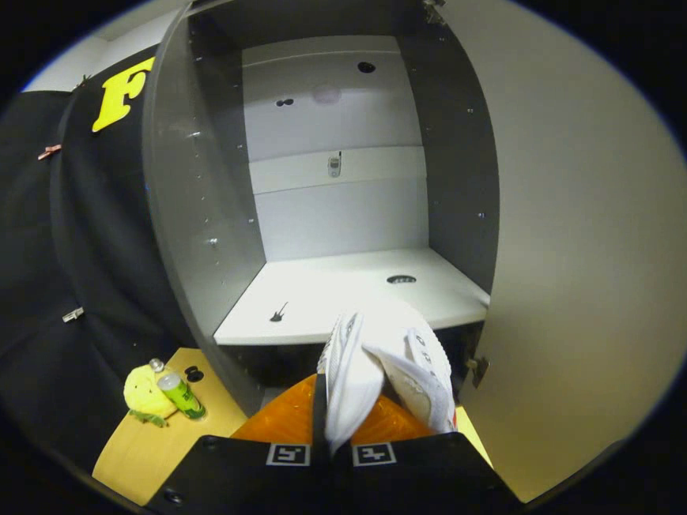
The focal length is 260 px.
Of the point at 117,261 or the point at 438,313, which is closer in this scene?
the point at 438,313

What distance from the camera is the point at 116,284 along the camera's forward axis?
22.20 inches

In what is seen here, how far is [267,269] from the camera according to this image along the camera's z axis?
19.28 inches

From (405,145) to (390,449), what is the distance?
52.8 centimetres

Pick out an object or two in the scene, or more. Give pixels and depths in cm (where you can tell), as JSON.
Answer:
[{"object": "white shoes", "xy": [375, 372]}, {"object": "cabinet", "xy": [194, 210], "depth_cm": 25.3}]

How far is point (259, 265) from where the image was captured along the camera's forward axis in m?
0.487

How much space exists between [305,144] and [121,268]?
2.134 ft

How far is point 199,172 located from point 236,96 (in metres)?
0.264

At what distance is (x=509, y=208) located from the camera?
0.745ft

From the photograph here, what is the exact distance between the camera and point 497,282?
26.5 centimetres

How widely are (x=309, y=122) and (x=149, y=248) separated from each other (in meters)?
0.544

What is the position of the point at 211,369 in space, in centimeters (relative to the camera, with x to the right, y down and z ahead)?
(-35.6, 34.5, 57.4)

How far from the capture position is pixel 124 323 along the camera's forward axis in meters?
0.606

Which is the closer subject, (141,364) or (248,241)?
(248,241)

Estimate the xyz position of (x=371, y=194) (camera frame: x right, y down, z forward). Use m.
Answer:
(0.057, -0.143, 0.497)

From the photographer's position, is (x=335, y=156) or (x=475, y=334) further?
(x=335, y=156)

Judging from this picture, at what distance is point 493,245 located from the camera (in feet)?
0.971

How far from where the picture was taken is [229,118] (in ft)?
1.167
